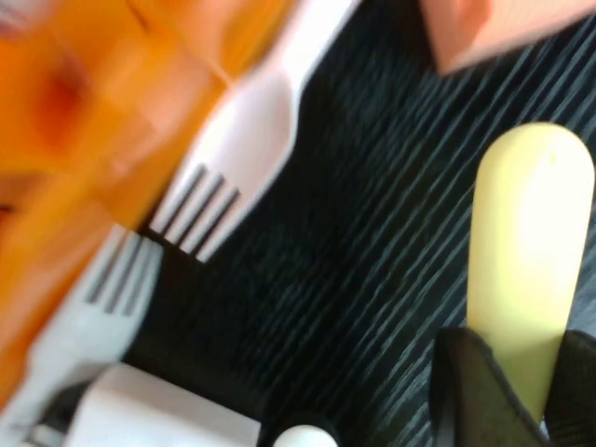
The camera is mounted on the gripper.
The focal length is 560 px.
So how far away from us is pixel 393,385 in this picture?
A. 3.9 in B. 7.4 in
B.
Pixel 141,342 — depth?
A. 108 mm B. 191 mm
B.
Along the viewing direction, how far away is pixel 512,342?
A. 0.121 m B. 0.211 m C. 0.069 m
A.
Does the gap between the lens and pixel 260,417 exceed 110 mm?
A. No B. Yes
B.
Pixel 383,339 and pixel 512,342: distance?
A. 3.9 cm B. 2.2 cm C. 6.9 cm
C.
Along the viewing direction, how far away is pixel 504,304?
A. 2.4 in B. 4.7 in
B.
